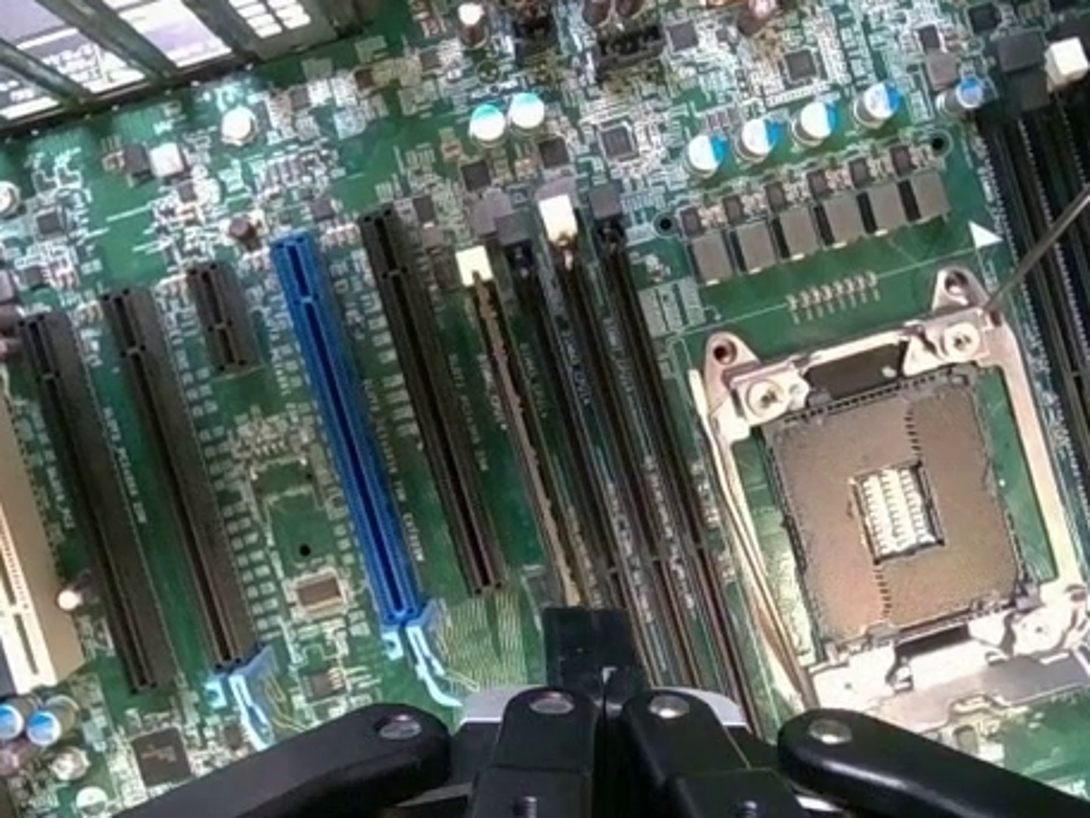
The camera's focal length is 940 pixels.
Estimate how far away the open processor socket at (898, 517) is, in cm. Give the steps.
Real span ≈ 8.7 cm
Edge pixels: (848, 341), (953, 710)
Span in the image = √((953 − 848)² + (710 − 341)²) = 384 px
Depth = focal length × real span / span in the image = 940 × 8.7 / 384 = 21.3 cm
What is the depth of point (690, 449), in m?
0.219
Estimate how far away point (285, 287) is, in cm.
21.0
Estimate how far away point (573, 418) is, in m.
0.215
